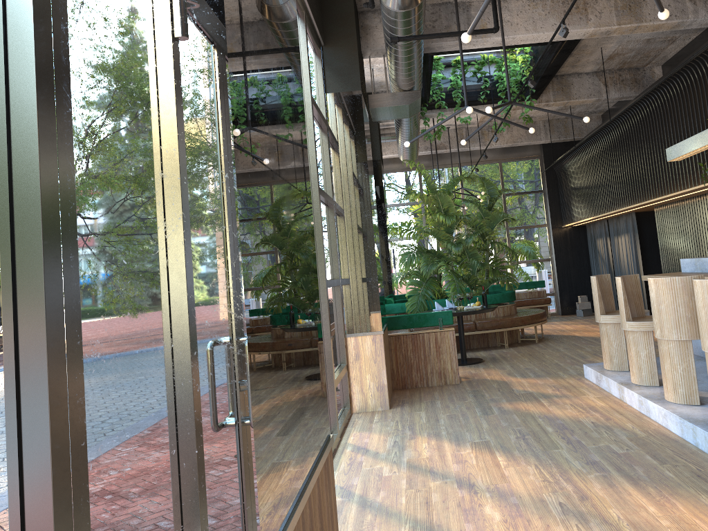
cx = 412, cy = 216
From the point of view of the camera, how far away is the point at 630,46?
30.9ft

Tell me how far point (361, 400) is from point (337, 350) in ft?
1.95

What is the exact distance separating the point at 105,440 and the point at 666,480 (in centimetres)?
331

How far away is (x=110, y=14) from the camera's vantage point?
135 cm

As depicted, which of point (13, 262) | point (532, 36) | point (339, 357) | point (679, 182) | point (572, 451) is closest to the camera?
point (13, 262)

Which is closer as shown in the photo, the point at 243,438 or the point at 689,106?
the point at 243,438

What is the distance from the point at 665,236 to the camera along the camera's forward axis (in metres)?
9.91

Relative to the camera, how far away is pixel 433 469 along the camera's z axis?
418cm

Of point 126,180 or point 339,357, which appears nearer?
point 126,180

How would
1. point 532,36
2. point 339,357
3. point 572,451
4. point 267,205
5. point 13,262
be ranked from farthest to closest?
point 532,36
point 339,357
point 572,451
point 267,205
point 13,262

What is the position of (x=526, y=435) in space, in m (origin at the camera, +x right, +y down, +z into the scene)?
(0.89, 1.70, 4.78)

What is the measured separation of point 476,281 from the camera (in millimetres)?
10649

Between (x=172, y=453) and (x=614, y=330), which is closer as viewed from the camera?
(x=172, y=453)

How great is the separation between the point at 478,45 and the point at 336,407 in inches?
179

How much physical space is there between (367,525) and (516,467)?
118 cm

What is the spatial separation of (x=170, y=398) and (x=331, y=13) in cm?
579

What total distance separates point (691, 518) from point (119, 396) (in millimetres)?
2903

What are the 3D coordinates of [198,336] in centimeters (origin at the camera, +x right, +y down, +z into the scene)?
(-45, 25, 129)

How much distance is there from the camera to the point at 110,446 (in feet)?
4.17

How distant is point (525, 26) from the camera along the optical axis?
7.22 metres

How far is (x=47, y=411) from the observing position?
1.21 meters

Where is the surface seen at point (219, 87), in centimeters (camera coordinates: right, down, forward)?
(-42, -28, 134)

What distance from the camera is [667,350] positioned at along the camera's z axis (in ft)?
15.7
